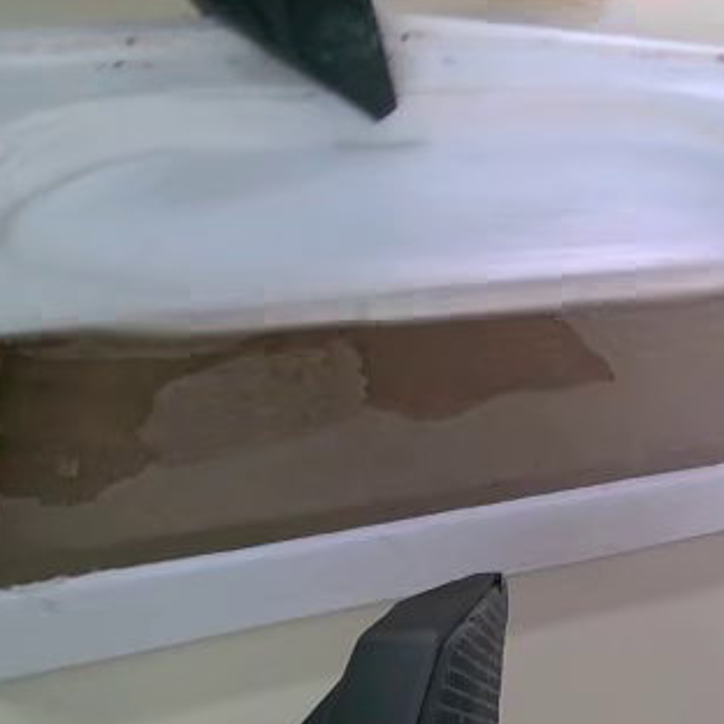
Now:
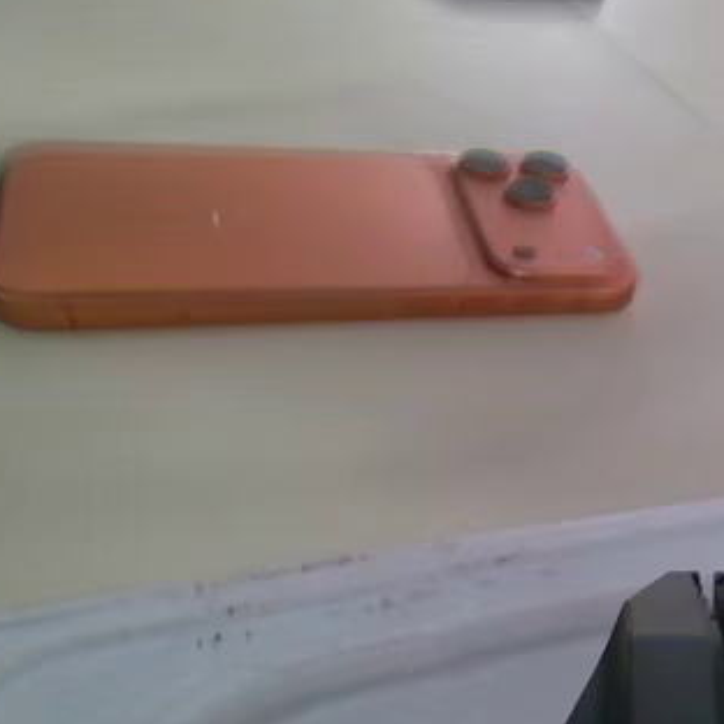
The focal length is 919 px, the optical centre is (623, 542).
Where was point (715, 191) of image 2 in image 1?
out of view
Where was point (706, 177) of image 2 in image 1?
out of view
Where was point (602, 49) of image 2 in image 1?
out of view
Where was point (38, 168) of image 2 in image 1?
out of view
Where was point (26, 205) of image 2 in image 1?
out of view
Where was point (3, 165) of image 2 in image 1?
out of view
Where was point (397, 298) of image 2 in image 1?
out of view
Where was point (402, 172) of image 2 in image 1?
out of view
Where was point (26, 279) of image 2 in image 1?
out of view
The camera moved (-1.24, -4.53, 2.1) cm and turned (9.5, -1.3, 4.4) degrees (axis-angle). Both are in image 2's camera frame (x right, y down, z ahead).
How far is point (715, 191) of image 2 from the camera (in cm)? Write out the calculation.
In image 1: out of view, so can't triangulate
Depth by eye ≈ 33.1 cm
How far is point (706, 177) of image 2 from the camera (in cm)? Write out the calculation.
In image 1: out of view, so can't triangulate
Depth by eye ≈ 33.7 cm
